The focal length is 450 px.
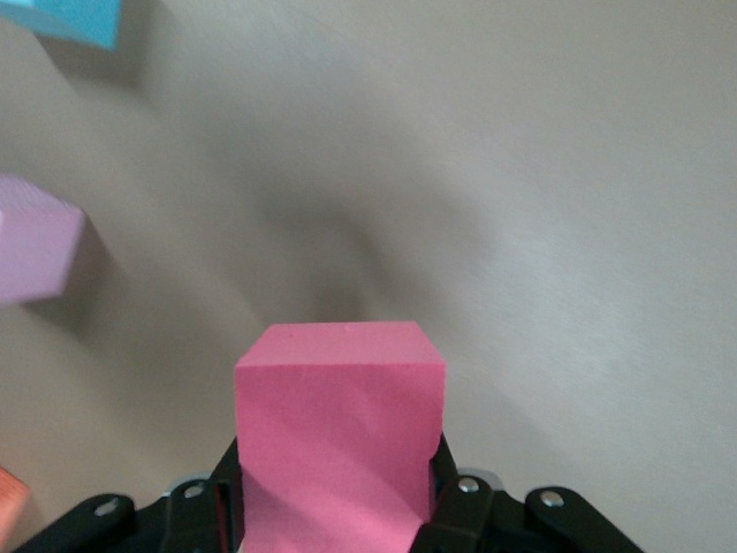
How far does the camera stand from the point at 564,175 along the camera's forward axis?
0.827ft

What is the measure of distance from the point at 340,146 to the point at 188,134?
10.1 cm

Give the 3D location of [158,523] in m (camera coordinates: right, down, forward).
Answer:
(-0.051, 0.059, 0.106)

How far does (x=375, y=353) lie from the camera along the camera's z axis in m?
0.129

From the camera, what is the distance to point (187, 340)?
0.989 ft

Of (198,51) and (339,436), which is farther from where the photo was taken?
(198,51)

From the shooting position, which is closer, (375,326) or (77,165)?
(375,326)

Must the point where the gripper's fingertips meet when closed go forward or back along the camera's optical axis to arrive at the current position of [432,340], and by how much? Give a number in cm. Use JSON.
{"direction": "forward", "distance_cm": 11.1}

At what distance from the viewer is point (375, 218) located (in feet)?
0.892

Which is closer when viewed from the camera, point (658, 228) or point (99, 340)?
point (658, 228)

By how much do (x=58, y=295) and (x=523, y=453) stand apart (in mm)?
333

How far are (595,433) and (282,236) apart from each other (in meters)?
0.226

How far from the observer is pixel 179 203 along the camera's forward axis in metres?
0.291

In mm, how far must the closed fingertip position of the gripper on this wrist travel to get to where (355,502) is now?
41

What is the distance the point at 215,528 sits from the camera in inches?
3.67

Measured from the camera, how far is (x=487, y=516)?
102 millimetres

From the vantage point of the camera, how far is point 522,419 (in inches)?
10.69

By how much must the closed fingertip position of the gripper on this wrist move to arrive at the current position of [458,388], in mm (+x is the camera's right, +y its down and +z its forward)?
(65, 9, 112)

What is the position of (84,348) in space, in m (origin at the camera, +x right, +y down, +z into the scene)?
(-0.204, 0.050, 0.315)

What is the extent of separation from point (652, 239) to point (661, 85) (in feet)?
0.271

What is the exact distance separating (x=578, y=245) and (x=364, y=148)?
5.42 inches

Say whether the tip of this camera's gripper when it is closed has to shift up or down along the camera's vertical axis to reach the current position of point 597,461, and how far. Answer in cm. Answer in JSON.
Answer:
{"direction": "down", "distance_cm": 5.1}

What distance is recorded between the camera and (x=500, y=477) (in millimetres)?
278

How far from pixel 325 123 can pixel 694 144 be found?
0.679 ft

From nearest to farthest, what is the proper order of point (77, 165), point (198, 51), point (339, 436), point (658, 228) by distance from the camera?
point (339, 436)
point (658, 228)
point (198, 51)
point (77, 165)

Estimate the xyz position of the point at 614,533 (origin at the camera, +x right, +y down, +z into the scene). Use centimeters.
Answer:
(5.2, 5.4, 9.3)

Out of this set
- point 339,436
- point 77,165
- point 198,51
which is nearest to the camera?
point 339,436
